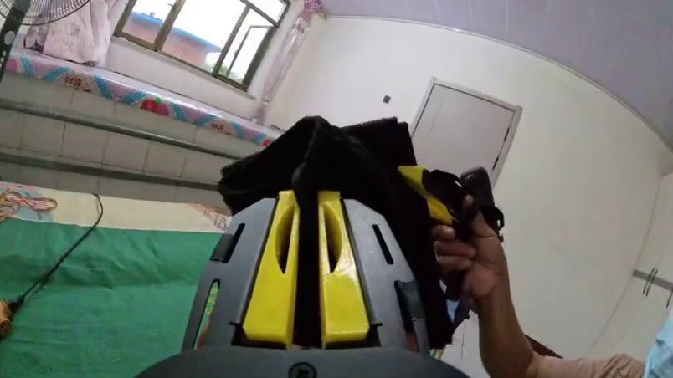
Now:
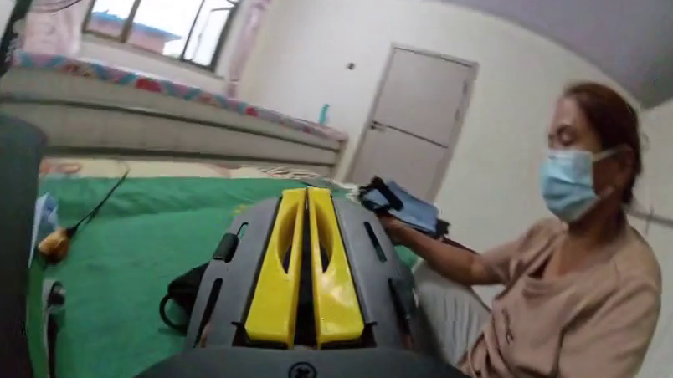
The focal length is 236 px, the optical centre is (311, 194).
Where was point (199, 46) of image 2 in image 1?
[234, 62]
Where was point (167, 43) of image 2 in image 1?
[206, 53]
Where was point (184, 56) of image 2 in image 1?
[218, 71]
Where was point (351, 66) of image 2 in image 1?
[387, 99]
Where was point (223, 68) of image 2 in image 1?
[255, 88]
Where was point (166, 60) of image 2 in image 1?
[197, 73]
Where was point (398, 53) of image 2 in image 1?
[438, 89]
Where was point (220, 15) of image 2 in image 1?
[259, 33]
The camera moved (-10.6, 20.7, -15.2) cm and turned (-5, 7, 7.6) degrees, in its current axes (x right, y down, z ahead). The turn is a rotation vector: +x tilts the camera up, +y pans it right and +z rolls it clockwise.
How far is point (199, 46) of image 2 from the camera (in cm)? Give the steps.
Same point in image 1: (234, 62)
Lens distortion: too large to triangulate
Depth by eye ≈ 307.7 cm
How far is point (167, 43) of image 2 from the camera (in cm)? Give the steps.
Same point in image 1: (206, 53)
Lens distortion: too large to triangulate
Depth by eye ≈ 265.4 cm
